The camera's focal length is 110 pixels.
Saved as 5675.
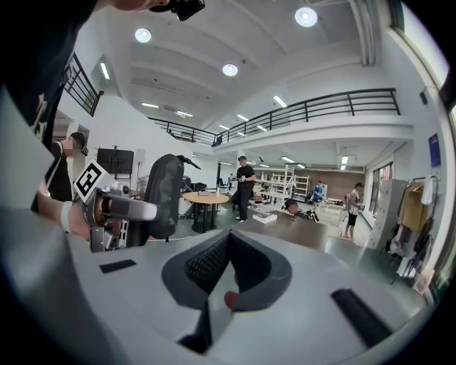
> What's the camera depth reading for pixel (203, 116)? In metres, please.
7.06 m
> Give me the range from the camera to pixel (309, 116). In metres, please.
2.35 m
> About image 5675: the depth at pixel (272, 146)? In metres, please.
3.45 m
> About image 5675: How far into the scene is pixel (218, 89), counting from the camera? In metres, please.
4.57 m
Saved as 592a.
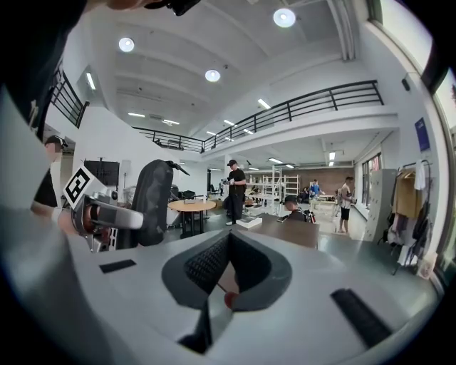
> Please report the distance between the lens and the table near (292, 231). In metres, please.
0.91 m
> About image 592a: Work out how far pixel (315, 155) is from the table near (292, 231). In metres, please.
4.88 m
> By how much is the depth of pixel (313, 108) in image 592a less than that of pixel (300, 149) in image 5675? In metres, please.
1.70 m
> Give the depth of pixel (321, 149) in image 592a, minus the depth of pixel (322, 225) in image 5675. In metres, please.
2.21 m
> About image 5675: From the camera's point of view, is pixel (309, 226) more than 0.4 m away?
yes
